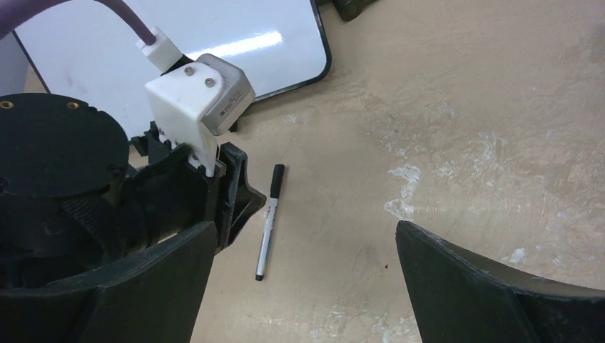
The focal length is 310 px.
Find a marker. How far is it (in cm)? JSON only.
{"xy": [278, 171], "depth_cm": 37.8}
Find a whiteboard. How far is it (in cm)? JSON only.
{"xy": [263, 33], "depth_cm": 34.5}
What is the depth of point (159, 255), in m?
0.093
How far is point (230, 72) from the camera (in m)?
0.193
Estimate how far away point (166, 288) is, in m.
0.093
